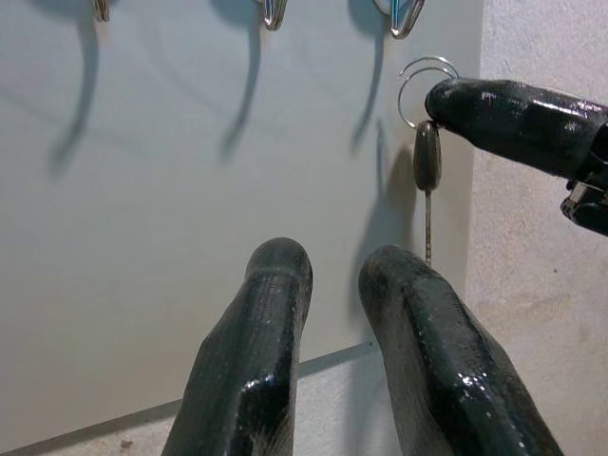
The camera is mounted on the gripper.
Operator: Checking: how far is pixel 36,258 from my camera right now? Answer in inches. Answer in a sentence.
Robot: The distance from the camera to pixel 36,258 is 5.7 inches.
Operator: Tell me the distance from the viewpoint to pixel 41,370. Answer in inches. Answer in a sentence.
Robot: In this image, the depth of pixel 41,370 is roughly 6.0 inches.
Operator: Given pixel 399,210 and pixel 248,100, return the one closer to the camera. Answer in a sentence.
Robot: In the comparison between pixel 399,210 and pixel 248,100, the closer to the camera is pixel 248,100.
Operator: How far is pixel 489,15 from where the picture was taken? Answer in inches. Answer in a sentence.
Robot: The distance between the lens and pixel 489,15 is 8.4 inches.
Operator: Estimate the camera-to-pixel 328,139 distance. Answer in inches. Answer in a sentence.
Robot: From where the picture was taken, pixel 328,139 is about 7.2 inches away.
